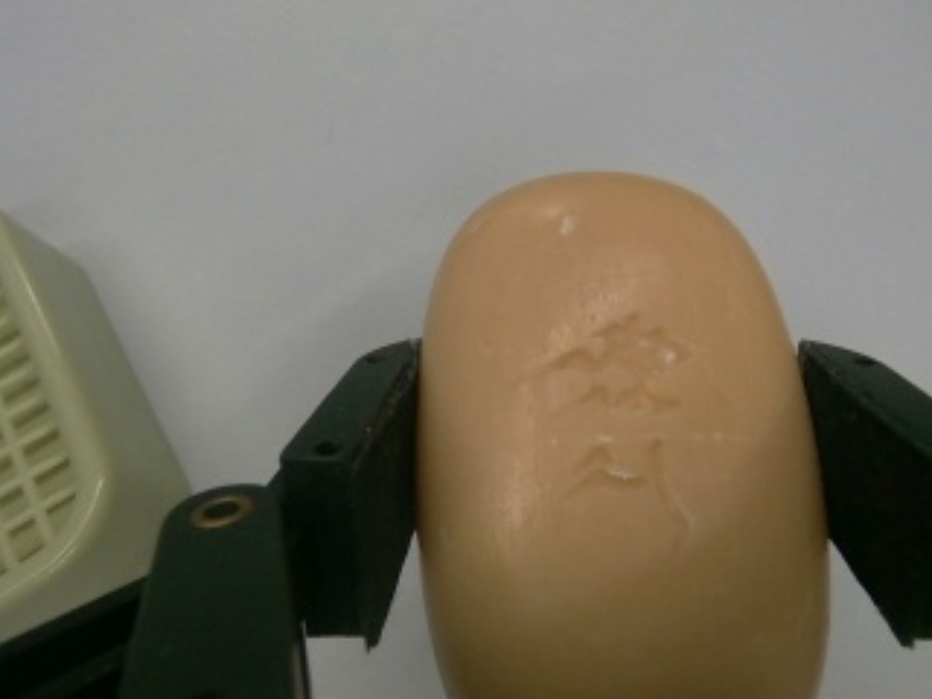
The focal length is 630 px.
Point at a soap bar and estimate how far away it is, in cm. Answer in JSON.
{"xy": [618, 505], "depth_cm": 7.4}
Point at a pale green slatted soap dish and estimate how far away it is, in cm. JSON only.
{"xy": [56, 484], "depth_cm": 15.4}
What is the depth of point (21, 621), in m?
0.13
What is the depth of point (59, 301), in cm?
16.8
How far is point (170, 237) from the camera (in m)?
0.20
